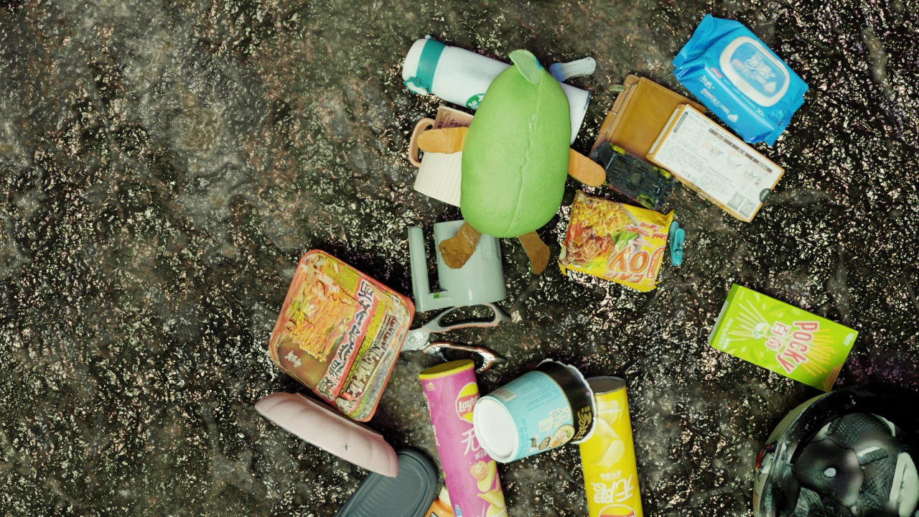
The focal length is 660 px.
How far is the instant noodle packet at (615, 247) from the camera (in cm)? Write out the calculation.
Opposite edges: (566, 230), (664, 252)
True span: about 12.5 cm
Apparent span = sqrt((664 - 566)^2 + (252 - 230)^2) = 100 px
Depth = focal length * true span / apparent span = 660 * 12.5 / 100 = 82.5 cm
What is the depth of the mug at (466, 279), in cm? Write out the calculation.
Opposite edges: (410, 270), (501, 258)
True span: about 11.2 cm
Apparent span = sqrt((501 - 410)^2 + (270 - 258)^2) = 92 px
Depth = focal length * true span / apparent span = 660 * 11.2 / 92 = 80.3 cm
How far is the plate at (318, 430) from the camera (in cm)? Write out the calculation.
Opposite edges: (262, 398), (398, 467)
True span: about 18.7 cm
Apparent span = sqrt((398 - 262)^2 + (467 - 398)^2) = 153 px
Depth = focal length * true span / apparent span = 660 * 18.7 / 153 = 80.7 cm
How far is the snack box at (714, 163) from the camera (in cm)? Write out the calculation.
Opposite edges: (663, 126), (766, 195)
True span: about 14.9 cm
Apparent span = sqrt((766 - 663)^2 + (195 - 126)^2) = 124 px
Depth = focal length * true span / apparent span = 660 * 14.9 / 124 = 79.3 cm
